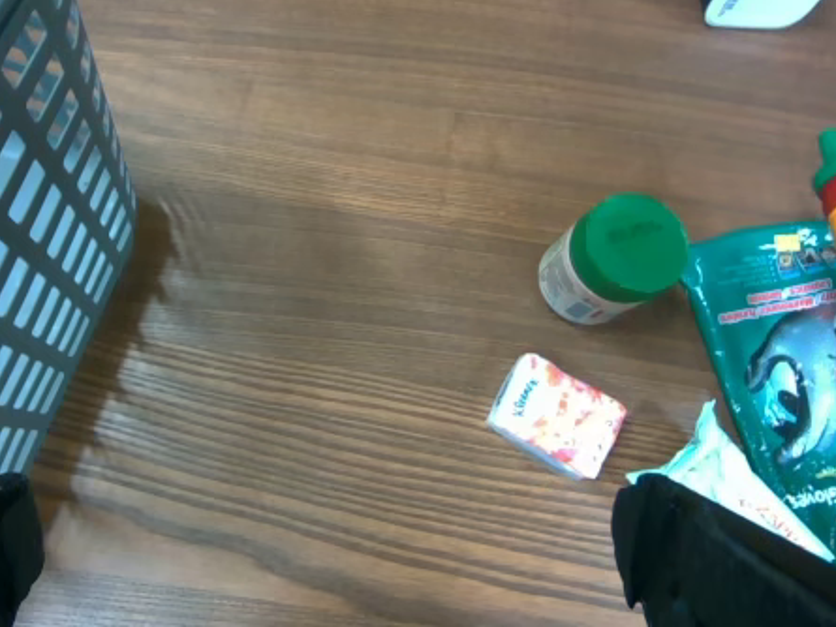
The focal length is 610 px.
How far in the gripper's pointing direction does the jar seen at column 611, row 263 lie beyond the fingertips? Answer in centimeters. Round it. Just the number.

27

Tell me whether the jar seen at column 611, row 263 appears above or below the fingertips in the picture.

above

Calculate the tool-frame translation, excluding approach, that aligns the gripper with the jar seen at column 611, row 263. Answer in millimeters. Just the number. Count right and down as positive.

(+167, +76)

